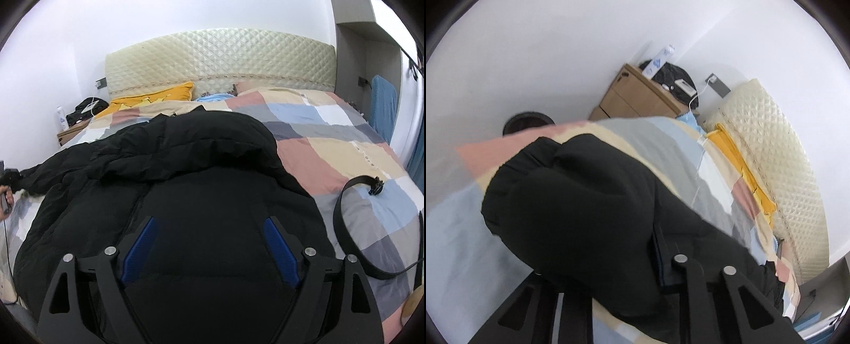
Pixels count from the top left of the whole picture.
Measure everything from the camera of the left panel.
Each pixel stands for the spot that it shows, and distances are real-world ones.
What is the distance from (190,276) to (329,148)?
0.538m

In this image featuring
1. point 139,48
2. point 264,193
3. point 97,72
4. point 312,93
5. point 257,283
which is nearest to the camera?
point 257,283

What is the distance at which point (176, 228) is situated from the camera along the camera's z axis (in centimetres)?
19.3

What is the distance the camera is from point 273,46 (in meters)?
0.753

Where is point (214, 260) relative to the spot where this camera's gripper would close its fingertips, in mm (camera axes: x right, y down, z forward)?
(3, 55, 28)

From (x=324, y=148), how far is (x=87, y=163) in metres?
0.729

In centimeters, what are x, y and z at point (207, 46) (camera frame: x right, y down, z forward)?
(-1.6, -82.7, 81.0)

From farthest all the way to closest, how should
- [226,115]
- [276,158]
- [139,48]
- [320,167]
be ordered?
[139,48], [320,167], [226,115], [276,158]

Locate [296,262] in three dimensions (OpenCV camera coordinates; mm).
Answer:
(43, 44, 64)

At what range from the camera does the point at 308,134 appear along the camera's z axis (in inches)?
19.71

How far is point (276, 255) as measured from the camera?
0.085m

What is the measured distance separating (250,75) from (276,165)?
889 mm

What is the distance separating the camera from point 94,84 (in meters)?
1.047

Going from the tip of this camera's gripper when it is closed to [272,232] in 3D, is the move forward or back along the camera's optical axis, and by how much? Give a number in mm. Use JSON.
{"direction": "back", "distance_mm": 31}

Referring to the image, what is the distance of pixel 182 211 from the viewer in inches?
8.55

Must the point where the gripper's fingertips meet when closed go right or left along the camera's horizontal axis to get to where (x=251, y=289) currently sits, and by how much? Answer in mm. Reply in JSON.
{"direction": "right", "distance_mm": 39}

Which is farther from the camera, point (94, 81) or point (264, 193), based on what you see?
point (94, 81)

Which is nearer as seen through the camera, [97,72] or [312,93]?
[312,93]

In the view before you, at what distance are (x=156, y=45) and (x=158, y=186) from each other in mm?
1074

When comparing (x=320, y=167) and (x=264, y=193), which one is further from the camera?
(x=320, y=167)

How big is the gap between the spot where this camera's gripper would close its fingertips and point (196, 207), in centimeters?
9.7

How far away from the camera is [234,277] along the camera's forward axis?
0.139m

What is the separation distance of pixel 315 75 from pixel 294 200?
1107mm

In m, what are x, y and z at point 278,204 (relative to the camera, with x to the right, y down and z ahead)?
(0.105, 0.046, 0.233)

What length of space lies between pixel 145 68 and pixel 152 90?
18.3 cm

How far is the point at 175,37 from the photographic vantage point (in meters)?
0.772

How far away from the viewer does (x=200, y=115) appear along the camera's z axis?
1.076ft
